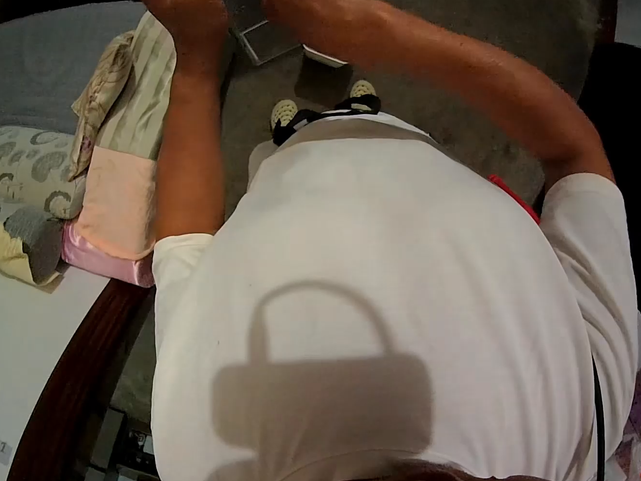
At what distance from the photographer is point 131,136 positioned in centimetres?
61.8

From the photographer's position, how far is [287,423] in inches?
5.26

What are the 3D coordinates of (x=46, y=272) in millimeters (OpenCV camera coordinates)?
(-819, 71, 606)

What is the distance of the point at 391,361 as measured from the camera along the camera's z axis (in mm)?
134

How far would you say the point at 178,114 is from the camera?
243mm

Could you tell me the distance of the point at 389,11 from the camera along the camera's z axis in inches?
7.31

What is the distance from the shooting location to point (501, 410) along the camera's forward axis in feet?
0.37

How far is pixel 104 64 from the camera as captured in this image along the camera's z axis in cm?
50.7

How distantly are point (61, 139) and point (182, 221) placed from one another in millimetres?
924

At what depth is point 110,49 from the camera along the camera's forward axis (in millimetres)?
502

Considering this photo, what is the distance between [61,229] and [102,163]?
28.2 cm

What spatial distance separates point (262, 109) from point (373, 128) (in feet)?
3.33

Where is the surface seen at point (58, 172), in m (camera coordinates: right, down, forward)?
(-0.756, -0.227, 0.606)

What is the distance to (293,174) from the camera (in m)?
0.26

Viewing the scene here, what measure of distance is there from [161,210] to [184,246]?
0.05 meters

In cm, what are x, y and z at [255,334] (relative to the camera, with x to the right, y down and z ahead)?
(-3.9, 5.7, 17.3)
